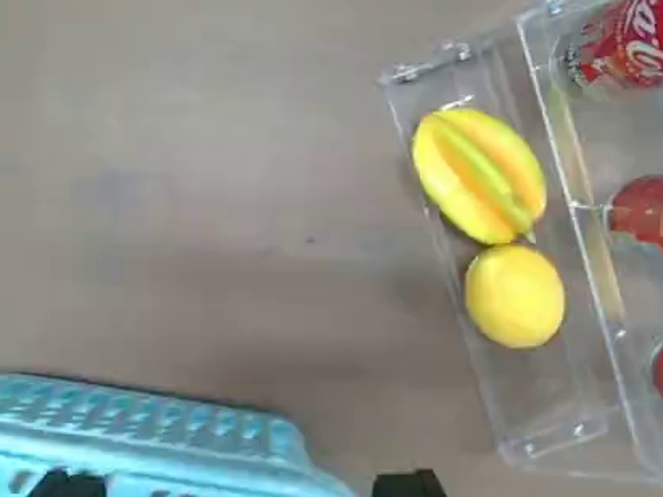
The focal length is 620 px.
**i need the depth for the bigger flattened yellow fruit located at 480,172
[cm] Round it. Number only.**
41

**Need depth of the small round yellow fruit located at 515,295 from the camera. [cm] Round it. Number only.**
43

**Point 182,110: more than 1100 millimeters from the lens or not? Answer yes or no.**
no

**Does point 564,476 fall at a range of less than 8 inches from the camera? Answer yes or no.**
no

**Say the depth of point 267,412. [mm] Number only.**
483

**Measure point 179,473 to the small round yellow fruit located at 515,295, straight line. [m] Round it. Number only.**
0.25

